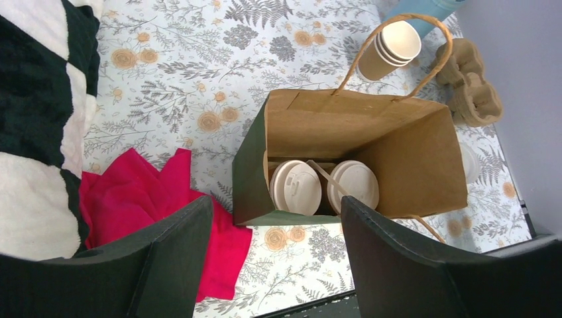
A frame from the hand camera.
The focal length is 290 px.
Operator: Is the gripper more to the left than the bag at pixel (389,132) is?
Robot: Yes.
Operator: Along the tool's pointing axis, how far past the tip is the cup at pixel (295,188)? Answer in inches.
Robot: 5.7 inches.
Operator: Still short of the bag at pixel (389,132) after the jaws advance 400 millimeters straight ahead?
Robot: No.
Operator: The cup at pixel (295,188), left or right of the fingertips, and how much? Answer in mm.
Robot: 21 millimeters to the right.
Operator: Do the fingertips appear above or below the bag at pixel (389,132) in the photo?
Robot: Below.
